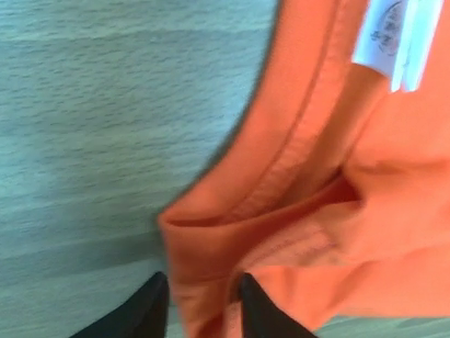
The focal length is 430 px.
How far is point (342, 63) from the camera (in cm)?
13.9
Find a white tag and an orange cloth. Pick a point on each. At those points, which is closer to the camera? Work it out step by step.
White tag: pixel (403, 13), depth ≈ 12.2 cm
Orange cloth: pixel (366, 200), depth ≈ 14.7 cm
Comparison: 12.2 < 14.7
Closer: white tag
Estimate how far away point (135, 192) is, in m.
0.15
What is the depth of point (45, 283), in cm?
15.4
